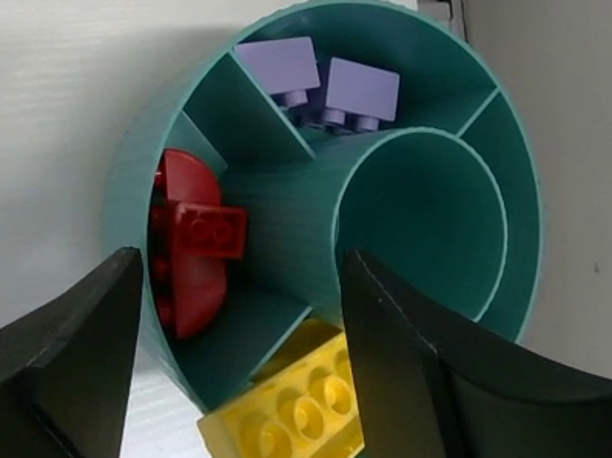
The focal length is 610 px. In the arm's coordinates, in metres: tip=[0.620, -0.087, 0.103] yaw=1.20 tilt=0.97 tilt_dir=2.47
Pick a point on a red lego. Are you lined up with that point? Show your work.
Red lego: pixel (198, 233)
Where the gripper would land, going straight down: (181, 247)
Error right in the picture ≈ 0.006 m
Error up in the picture ≈ 0.004 m
Picture right, in the arm's axes = (cos(yaw), sin(yaw)) = (cos(1.20), sin(1.20)) = (0.362, 0.932)
Picture up, in the arm's axes = (-sin(yaw), cos(yaw)) = (-0.932, 0.362)
Move = error right × picture right + error up × picture up = 0.006 × (0.362, 0.932) + 0.004 × (-0.932, 0.362) = (-0.002, 0.007) m
Target = tip + move = (0.620, -0.087) + (-0.002, 0.007) = (0.618, -0.080) m
Length of the move = √((-0.002)² + 0.007²) = 0.007 m
Lined up (within 0.02 m)? 0.007 < 0.02, so yes
